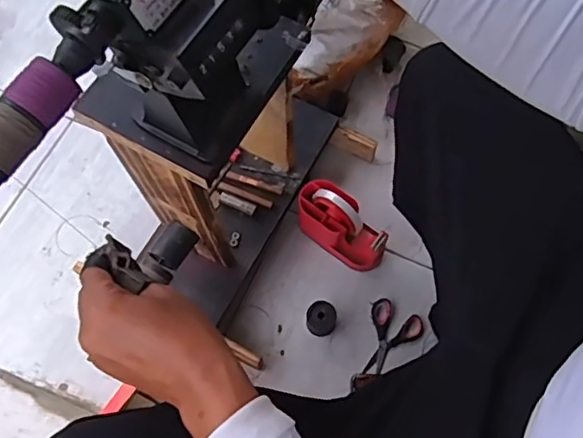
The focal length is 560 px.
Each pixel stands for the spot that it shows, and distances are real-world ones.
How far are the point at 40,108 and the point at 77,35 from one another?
5.5 cm

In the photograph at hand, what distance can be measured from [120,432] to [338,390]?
1.341 ft

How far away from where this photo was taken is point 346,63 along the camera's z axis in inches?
37.02

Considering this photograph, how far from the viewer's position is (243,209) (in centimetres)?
84.8

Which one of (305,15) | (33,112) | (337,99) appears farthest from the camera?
(337,99)

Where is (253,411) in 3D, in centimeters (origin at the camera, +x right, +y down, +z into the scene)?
(-2.7, 13.6, 40.1)

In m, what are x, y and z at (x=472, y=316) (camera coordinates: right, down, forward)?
(0.183, 0.098, 0.554)

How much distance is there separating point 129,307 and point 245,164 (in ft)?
1.560

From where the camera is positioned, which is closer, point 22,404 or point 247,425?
point 247,425

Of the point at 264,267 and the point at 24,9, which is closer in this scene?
the point at 264,267

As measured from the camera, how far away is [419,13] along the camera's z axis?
1.493 ft

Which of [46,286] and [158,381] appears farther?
[46,286]

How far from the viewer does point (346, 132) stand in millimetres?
928

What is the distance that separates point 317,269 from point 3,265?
48.5 cm

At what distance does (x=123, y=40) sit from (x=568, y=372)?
420mm

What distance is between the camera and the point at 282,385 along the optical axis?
2.726ft

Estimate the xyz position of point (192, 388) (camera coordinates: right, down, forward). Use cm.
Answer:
(-7.1, 12.3, 41.6)

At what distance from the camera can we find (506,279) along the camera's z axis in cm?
56.5

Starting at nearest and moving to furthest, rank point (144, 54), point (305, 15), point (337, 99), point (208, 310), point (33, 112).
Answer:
point (33, 112)
point (144, 54)
point (305, 15)
point (208, 310)
point (337, 99)

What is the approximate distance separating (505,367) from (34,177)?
791mm

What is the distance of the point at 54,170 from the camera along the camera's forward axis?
37.92 inches

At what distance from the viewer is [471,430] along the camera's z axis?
0.501 metres

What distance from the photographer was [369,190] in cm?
94.4
